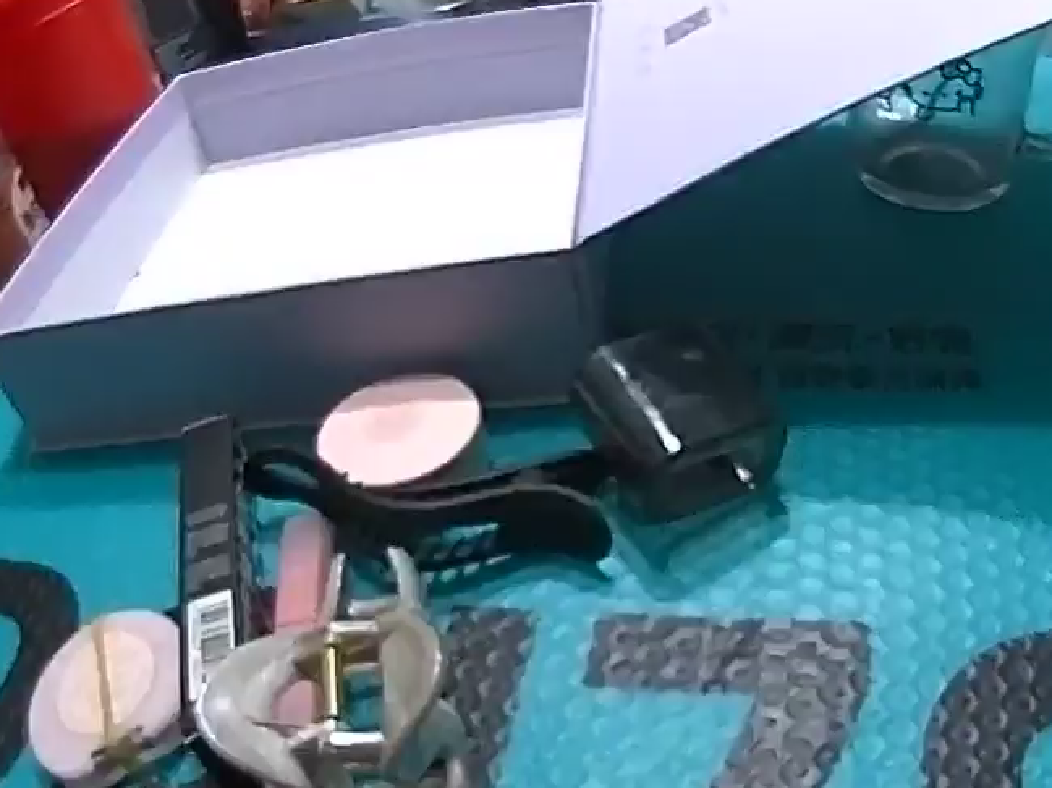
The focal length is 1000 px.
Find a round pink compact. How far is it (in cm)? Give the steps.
Position in the image: (397, 434)
Edges: (318, 449), (482, 416)
Apparent span = sqrt((482 - 318)^2 + (449 - 416)^2) = 167 px
True span: about 5.0 cm
Distance = focal length * true span / apparent span = 1000 * 5.0 / 167 = 29.9 cm
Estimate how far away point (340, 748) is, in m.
0.186
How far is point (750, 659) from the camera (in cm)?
24.2
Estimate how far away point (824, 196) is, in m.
0.385
